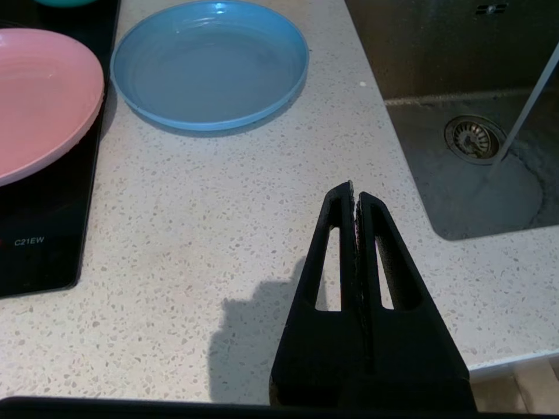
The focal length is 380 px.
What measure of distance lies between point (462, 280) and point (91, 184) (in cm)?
31.1

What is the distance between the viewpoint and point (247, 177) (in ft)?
1.098

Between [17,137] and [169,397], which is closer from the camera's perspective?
[169,397]

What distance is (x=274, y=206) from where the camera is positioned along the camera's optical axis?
31.8 cm

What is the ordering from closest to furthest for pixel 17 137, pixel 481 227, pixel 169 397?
pixel 169 397 < pixel 17 137 < pixel 481 227

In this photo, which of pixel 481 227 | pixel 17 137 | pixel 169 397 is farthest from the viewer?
pixel 481 227

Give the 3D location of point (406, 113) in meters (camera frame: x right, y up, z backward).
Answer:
(0.235, 0.176, -0.676)

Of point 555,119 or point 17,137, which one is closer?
point 17,137

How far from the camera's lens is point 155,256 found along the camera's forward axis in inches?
11.69

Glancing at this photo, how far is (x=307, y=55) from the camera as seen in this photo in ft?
1.278

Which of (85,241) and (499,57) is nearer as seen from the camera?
(85,241)

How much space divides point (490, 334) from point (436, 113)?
0.513 meters

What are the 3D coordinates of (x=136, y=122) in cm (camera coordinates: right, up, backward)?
(-13.2, 8.2, -36.9)

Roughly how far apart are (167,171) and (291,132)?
11.8 centimetres

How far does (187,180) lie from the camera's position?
13.14 inches

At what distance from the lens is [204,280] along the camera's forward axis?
286 mm

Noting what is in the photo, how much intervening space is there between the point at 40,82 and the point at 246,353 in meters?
0.327

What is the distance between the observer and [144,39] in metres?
0.425

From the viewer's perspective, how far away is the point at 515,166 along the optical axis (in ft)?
2.021

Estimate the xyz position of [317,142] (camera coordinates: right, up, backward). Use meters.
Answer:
(0.037, 0.064, -0.357)

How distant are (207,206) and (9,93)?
229 mm

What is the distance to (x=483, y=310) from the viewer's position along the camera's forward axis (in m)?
0.267

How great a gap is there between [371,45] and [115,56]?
0.386 metres
